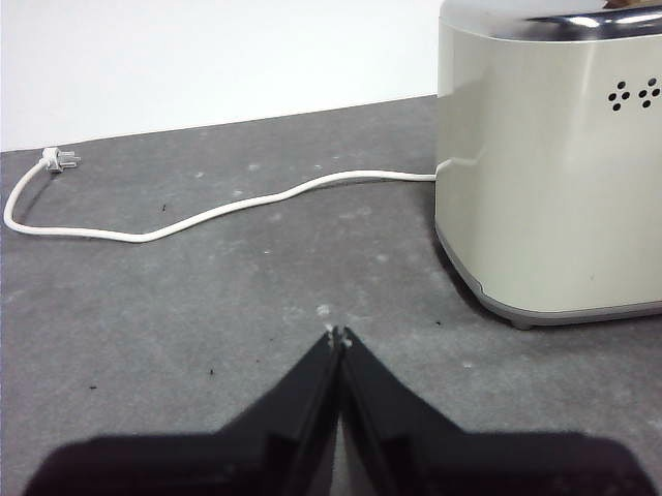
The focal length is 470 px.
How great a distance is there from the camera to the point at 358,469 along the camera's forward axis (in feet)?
0.315

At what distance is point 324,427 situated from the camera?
9.9 centimetres

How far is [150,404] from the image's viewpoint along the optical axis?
0.274m

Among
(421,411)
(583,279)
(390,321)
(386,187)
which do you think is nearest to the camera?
(421,411)

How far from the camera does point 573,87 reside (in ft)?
0.668

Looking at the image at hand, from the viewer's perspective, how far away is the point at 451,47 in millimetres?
272

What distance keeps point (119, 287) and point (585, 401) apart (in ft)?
1.101

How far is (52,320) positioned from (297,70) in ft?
1.678

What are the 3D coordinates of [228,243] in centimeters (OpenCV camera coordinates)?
(-9.9, -0.5, 42.1)

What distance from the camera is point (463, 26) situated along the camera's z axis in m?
0.250

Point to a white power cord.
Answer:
[198, 219]

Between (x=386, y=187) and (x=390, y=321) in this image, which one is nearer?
(x=390, y=321)

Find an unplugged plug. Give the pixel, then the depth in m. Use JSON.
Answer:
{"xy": [57, 158], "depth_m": 0.617}

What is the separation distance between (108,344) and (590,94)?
0.319 metres

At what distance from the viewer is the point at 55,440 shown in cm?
25.9

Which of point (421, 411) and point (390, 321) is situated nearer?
point (421, 411)

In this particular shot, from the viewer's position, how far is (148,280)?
1.256ft

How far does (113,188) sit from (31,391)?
1.034 ft

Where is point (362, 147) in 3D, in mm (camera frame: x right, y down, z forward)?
(30, -129, 593)

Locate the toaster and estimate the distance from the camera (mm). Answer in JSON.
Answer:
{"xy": [554, 164], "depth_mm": 225}
